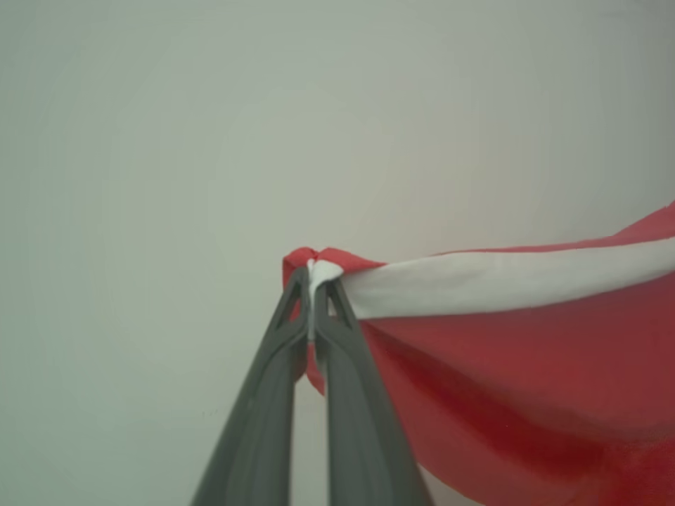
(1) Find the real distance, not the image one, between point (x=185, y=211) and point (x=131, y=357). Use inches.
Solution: 6.9 in.
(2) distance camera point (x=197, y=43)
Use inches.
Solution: 15.1 in.
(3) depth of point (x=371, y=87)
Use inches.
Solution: 16.9 in.
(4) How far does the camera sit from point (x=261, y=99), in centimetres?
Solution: 40.0 cm.
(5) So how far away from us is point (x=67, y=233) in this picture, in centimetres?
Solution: 34.8 cm.
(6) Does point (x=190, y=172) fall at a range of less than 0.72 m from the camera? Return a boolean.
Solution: True
